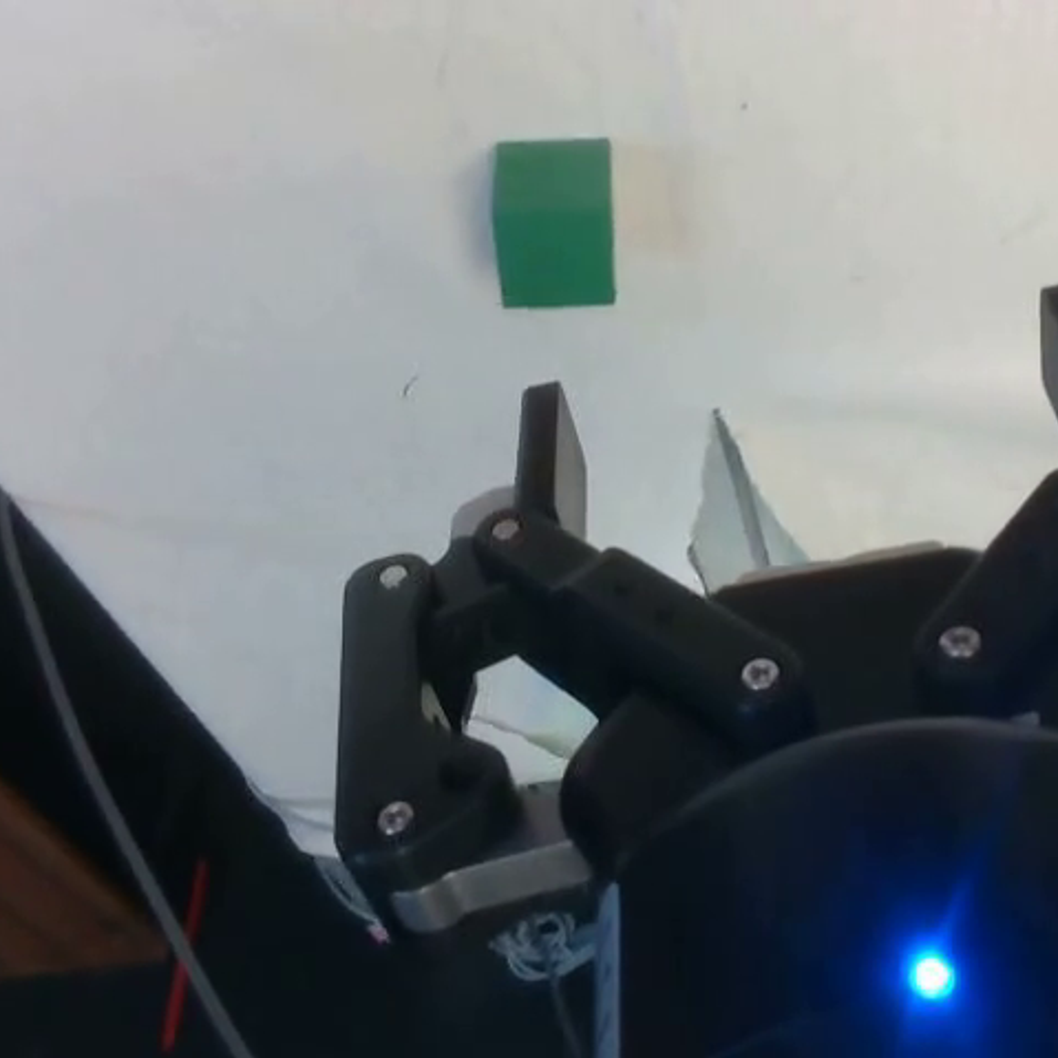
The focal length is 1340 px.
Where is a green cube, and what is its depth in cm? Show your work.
Pixel: (557, 219)
Edge pixels: (550, 139), (556, 307)
Size in pixels = sqrt((556 - 550)^2 + (307 - 139)^2) = 168 px
True size: about 6.9 cm
Depth = focal length * true size / size in pixels = 1340 * 6.9 / 168 = 55.0 cm
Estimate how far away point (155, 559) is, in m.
0.756
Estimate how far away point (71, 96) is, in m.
0.551
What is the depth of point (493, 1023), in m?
1.102
